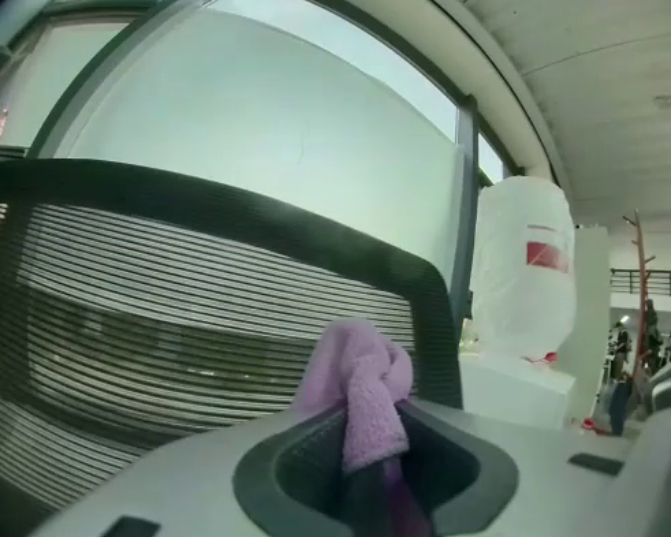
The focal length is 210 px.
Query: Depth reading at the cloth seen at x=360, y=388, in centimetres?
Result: 8.8 centimetres
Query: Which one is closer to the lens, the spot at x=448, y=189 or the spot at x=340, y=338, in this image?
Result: the spot at x=340, y=338
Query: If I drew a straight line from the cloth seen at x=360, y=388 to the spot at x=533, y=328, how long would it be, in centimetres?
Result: 47.7 centimetres
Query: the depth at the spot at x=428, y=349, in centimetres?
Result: 14.5 centimetres
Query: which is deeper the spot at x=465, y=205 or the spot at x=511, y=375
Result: the spot at x=465, y=205
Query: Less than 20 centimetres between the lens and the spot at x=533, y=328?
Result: no
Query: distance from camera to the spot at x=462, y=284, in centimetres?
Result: 89.2 centimetres
